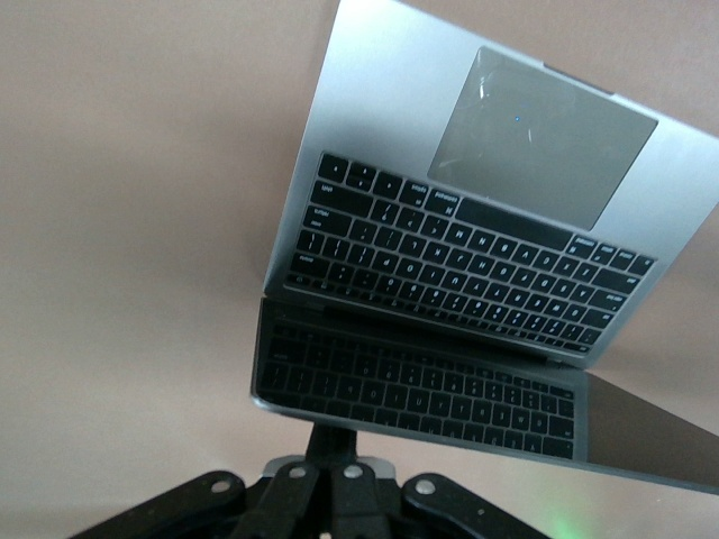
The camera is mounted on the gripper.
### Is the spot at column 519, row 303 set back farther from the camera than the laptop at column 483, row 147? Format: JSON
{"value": true}

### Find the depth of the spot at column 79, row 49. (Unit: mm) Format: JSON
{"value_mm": 242}

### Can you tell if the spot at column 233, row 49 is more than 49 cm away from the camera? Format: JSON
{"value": false}

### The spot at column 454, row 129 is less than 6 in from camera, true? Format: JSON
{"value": false}

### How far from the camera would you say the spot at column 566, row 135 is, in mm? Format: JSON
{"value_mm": 286}

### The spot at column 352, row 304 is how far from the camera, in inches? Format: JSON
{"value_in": 13.3}

